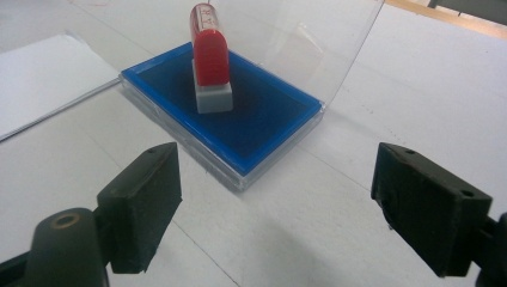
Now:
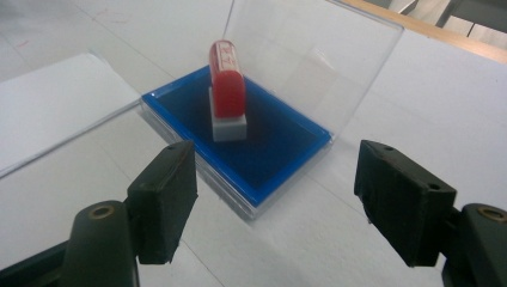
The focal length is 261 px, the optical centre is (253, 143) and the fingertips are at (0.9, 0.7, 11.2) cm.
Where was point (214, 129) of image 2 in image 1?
[198, 100]
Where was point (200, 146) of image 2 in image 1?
[184, 118]
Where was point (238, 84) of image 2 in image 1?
[221, 47]
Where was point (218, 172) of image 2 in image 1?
[204, 144]
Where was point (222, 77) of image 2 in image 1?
[203, 38]
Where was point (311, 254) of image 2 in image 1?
[304, 222]
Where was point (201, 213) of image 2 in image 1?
[187, 187]
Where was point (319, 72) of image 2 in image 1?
[307, 47]
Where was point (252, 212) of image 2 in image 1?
[241, 183]
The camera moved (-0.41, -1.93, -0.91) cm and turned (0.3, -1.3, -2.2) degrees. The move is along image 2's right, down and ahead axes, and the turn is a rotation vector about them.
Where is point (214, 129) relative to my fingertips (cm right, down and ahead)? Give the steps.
Same point in image 1: (198, 100)
Lens distortion: small
Corrected for the turn = (198, 100) rotated by (-0.3, 1.3, 2.2) degrees = (206, 100)
Parallax in y = 100 - 129 = -29 px
Pixels from centre = 100 - 143 = -43 px
Depth = (focal length * move down - pixels from centre * move ahead) / parallax = (261 * (-1.93) - (-43) * (-0.91)) / (-29) = (-503.73 - 39.13) / (-29) = -542.86 / (-29) = 18.7 cm
Right of the camera = (x - centre x) * depth / focal length = (214 - 253) * 18.7 / 261 = -2.8 cm
Down from the camera = (y - centre y) * depth / focal length = (129 - 143) * 18.7 / 261 = -1.0 cm
Offset = (right, down, depth) - fingertips = (-2.8, -1.0, 18.7) - (0.9, 0.7, 11.2) = (-3.7, -1.7, 7.5) cm
Between the fingers? no
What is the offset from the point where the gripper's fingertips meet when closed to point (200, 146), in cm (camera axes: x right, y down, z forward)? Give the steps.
Same point in image 1: (184, 118)
Lens distortion: small
Corrected for the turn = (184, 118) rotated by (-0.3, 1.3, 2.2) degrees = (191, 117)
Parallax in y = 117 - 146 = -29 px
Pixels from centre = 117 - 143 = -26 px
Depth = (focal length * move down - pixels from centre * move ahead) / parallax = (261 * (-1.93) - (-26) * (-0.91)) / (-29) = (-503.73 - 23.66) / (-29) = -527.39 / (-29) = 18.2 cm
Right of the camera = (x - centre x) * depth / focal length = (200 - 253) * 18.2 / 261 = -3.7 cm
Down from the camera = (y - centre y) * depth / focal length = (146 - 143) * 18.2 / 261 = 0.2 cm
Offset = (right, down, depth) - fingertips = (-3.7, 0.2, 18.2) - (0.9, 0.7, 11.2) = (-4.6, -0.5, 7.0) cm
Between the fingers? no
